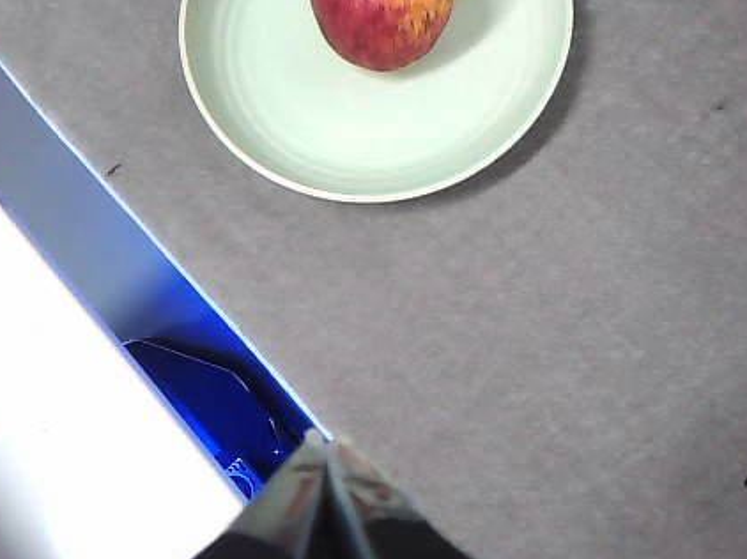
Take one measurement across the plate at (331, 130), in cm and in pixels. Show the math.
True size ~ 19.9 cm
Edges: (179, 42), (569, 42)
Size in pixels = 569 - 179 = 390 px
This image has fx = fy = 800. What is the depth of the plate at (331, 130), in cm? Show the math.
Distance from the camera = focal length * true size / size in pixels = 800 * 19.9 / 390 = 40.8 cm
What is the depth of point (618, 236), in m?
0.397
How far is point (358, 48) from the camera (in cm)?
38.7
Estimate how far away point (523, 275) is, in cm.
39.8
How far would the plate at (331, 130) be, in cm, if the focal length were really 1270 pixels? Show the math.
Distance from the camera = focal length * true size / size in pixels = 1270 * 19.9 / 390 = 64.8 cm
